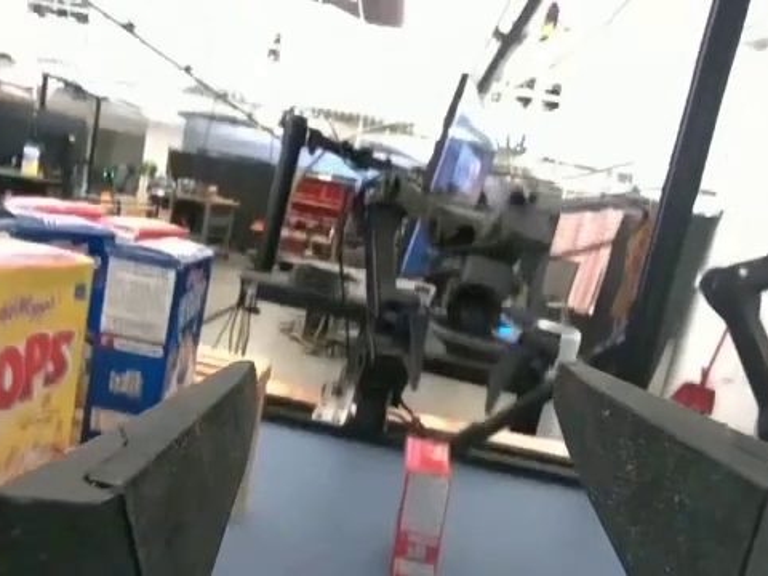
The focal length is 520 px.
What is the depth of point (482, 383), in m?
1.15
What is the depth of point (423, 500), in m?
0.46
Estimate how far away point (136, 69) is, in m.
4.80
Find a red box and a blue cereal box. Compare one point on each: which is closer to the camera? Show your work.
Red box: pixel (426, 471), depth: about 46.1 cm
Blue cereal box: pixel (159, 269), depth: about 27.7 cm
Comparison: 27.7 < 46.1
Closer to the camera: blue cereal box
